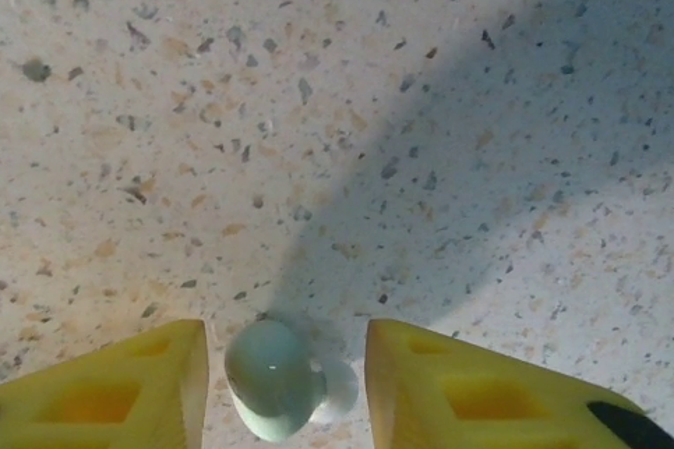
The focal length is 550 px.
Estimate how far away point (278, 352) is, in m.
0.099
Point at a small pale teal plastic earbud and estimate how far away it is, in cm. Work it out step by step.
Pixel: (270, 378)
Endpoints: (259, 320), (309, 420)
Span in the image = √((309 − 259)² + (420 − 320)²) = 112 px
True span ≈ 2.1 cm
Distance = focal length × true span / span in the image = 550 × 2.1 / 112 = 10.3 cm
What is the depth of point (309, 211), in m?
0.099
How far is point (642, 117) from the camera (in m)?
0.118
